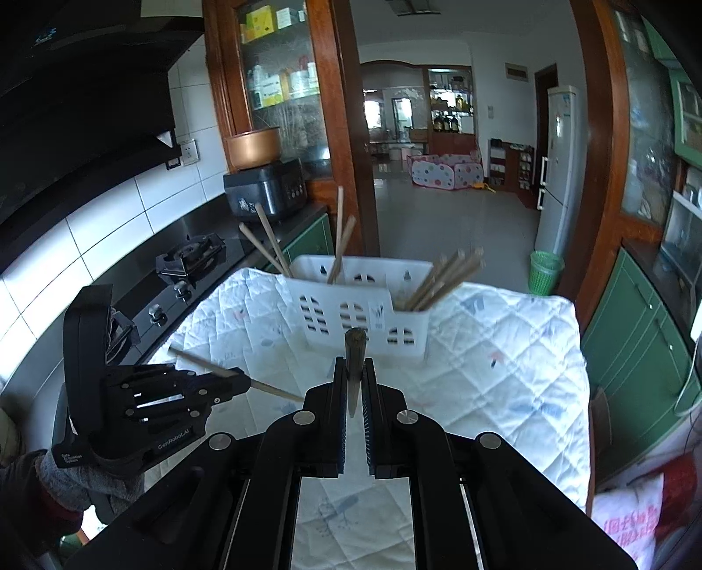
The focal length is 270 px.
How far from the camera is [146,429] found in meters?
0.118

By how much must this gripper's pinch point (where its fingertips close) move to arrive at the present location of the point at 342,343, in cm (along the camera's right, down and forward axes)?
(-1.2, 2.9, 26.5)

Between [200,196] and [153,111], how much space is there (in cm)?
49.1

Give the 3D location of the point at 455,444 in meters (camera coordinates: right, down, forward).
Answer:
(0.034, 0.047, 0.072)

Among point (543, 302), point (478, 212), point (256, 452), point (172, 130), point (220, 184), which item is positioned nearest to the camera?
point (256, 452)

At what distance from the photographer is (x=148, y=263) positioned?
0.846 meters

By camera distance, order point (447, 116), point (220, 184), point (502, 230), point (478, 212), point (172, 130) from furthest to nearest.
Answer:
point (447, 116)
point (478, 212)
point (502, 230)
point (220, 184)
point (172, 130)

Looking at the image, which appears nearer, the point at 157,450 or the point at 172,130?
the point at 157,450

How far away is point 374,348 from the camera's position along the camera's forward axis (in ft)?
1.244

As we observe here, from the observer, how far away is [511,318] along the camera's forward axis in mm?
409

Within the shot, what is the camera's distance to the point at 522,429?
10.53 inches

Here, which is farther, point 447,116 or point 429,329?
point 447,116

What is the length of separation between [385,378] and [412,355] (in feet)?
0.169

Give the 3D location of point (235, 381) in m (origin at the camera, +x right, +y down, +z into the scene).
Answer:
(-0.097, 0.070, 0.208)

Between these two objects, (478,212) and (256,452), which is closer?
(256,452)

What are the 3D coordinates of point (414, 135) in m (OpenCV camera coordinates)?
(1.171, -2.945, 4.153)

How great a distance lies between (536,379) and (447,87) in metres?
4.928

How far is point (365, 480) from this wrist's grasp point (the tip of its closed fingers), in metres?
0.216

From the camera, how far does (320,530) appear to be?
21.3 centimetres

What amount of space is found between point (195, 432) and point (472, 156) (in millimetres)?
4599

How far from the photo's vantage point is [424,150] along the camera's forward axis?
13.788ft

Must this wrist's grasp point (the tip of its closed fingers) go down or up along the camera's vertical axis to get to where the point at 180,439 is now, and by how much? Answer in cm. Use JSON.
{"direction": "down", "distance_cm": 5.2}

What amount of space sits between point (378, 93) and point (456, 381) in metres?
5.182

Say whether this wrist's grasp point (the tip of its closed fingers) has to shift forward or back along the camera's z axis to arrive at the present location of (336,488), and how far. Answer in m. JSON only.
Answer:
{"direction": "forward", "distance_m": 0.126}

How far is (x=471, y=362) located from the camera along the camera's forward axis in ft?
1.213

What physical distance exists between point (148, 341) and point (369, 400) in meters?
0.681

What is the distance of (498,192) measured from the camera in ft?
10.928
